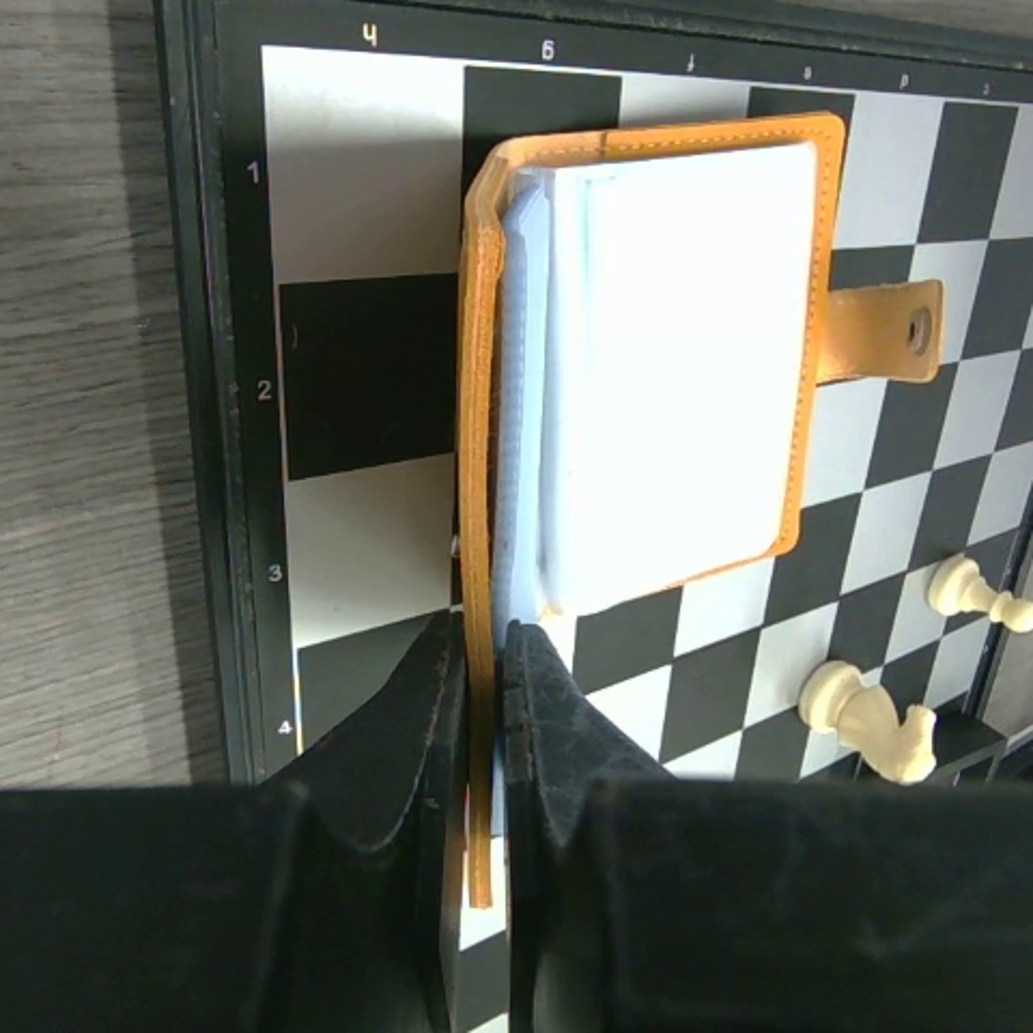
Edge to edge, how wide is the snap strap?
About 0.026 metres
